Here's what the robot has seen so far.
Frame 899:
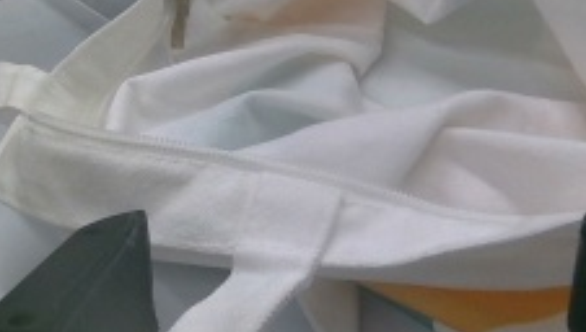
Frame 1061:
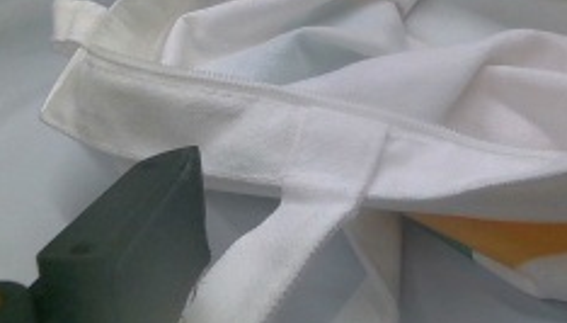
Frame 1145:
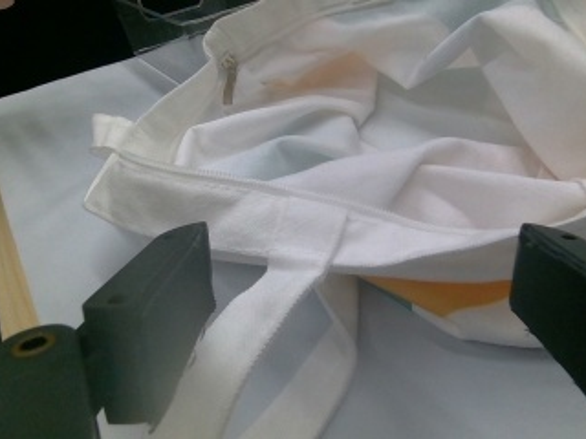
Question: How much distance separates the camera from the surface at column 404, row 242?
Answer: 14.6 centimeters

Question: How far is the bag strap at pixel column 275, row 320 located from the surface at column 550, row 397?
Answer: 12.1 centimeters

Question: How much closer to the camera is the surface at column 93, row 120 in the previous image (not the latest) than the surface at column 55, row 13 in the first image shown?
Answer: 29.1 centimeters

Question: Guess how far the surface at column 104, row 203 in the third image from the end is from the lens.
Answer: 17.9 centimeters

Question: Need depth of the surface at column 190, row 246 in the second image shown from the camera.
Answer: 9.3 centimeters

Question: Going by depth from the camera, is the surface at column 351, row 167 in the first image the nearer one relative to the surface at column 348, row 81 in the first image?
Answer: yep

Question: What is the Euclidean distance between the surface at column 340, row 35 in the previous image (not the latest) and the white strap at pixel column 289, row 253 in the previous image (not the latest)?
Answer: 13.9 centimeters

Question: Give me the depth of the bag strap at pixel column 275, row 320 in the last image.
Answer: 10.0 centimeters

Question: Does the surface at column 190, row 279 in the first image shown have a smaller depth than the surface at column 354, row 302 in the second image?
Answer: nope

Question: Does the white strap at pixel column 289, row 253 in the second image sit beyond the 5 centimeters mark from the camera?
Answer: yep

